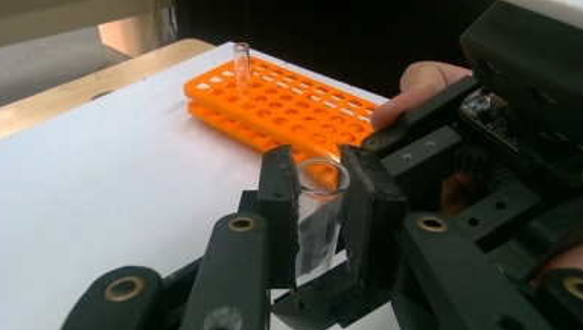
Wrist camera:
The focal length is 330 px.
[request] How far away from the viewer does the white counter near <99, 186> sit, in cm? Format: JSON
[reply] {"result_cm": 31.4}
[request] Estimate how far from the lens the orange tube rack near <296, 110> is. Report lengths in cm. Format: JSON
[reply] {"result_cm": 36.6}
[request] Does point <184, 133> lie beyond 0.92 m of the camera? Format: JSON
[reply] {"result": false}
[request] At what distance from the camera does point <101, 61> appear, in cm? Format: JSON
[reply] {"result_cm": 188.7}
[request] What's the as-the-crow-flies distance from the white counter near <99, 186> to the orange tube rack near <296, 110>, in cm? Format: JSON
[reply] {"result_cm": 21.4}
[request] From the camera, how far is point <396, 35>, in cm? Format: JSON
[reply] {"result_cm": 102.2}
